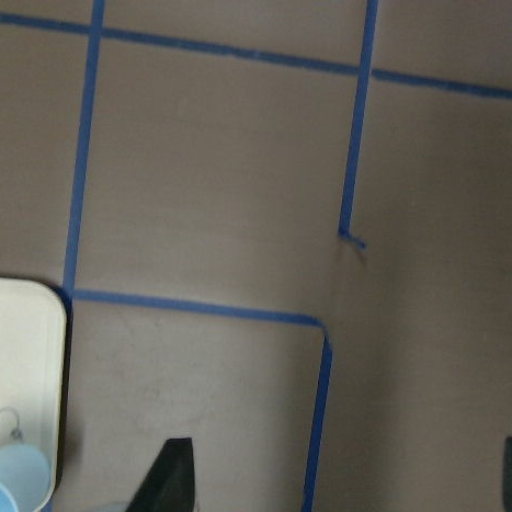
The left/right gap between the gripper fingers and the cup measures 10.4 in left.
In my own camera frame, to point at the cup I have to go down.
The approach depth from the fingertips to the cup is about 9.3 in.
